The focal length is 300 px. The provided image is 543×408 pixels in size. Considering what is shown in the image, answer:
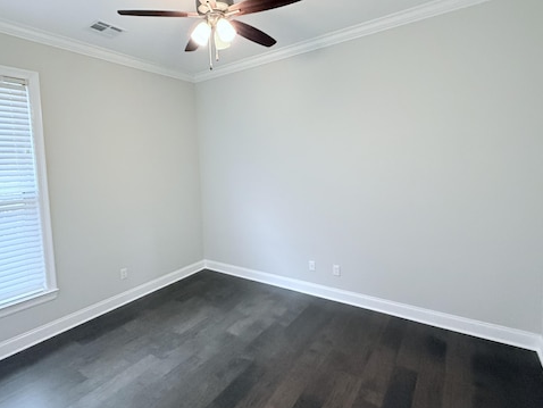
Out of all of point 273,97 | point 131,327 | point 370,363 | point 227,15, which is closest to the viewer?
point 227,15

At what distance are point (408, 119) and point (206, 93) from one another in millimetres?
2501

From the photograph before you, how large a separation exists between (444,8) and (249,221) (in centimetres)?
283

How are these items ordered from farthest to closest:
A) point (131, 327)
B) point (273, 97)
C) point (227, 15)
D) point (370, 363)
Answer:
point (273, 97)
point (131, 327)
point (370, 363)
point (227, 15)

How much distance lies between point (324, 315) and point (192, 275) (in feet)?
6.17

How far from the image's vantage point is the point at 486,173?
2447 millimetres

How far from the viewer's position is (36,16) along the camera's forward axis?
6.99 feet

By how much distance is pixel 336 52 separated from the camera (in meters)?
2.92

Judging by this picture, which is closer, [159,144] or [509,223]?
[509,223]

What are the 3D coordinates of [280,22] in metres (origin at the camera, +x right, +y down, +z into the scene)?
(0.07, -1.61, 2.53)

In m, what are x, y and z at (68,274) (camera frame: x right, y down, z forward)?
(-1.94, 0.66, 2.77)

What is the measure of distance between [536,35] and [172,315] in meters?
3.79

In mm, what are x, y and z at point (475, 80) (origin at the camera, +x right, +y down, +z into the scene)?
(1587, -980, 2386)

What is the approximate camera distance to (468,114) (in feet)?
8.02

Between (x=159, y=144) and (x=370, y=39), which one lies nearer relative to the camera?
(x=370, y=39)

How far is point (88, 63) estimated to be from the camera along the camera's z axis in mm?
2742

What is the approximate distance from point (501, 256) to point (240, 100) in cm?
296

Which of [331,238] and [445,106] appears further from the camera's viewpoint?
[331,238]

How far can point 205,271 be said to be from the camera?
13.7 feet

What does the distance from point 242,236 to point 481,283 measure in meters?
2.46

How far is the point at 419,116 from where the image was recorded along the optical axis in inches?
103

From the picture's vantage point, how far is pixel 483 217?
2509 mm

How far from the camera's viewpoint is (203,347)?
2536mm
